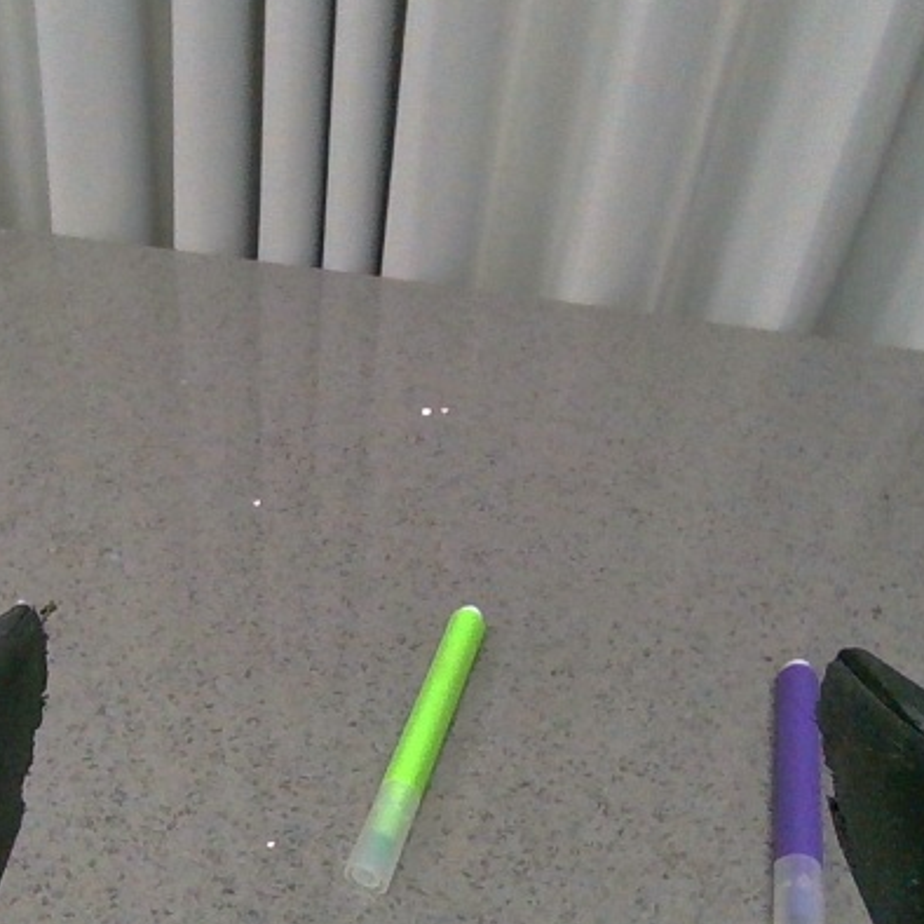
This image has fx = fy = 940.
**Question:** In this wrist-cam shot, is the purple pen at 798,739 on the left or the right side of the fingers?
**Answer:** right

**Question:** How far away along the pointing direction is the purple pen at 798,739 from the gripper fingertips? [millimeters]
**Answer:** 177 mm

